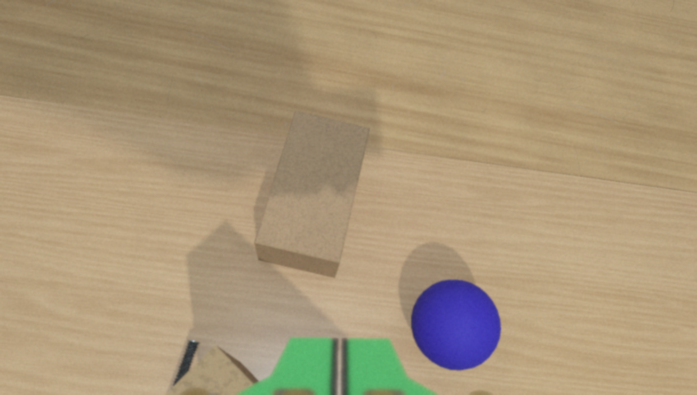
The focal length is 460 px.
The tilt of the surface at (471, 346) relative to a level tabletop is 36°.
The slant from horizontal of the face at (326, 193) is 0°.
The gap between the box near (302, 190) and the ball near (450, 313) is 3.9 centimeters.
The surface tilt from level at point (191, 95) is 0°.
